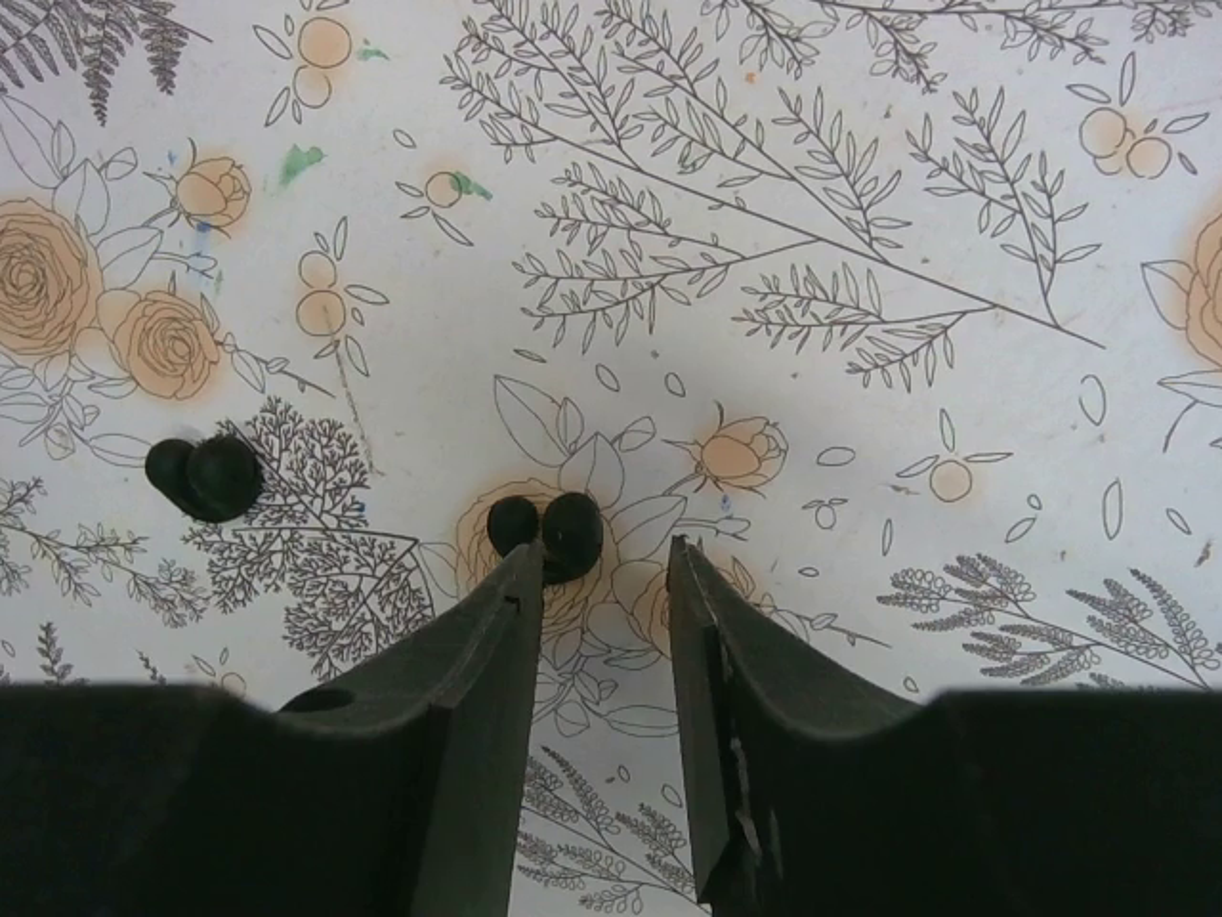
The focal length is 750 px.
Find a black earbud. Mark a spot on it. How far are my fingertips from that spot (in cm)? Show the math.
Where the fingertips would meet: at (604, 563), depth: about 14.9 cm
Black earbud: at (210, 478), depth: about 17.8 cm
Ahead = object depth - fingertip depth = 17.8 - 14.9 = 2.9 cm
Right of the fingertips: about -9.4 cm
Down from the fingertips: about -1.6 cm
Distance = sqrt(ahead^2 + right^2 + down^2) = sqrt(2.9^2 + (-9.4)^2 + (-1.6)^2) = 10.0 cm
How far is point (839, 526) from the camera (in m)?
0.171
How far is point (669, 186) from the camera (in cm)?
16.5
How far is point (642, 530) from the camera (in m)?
0.177
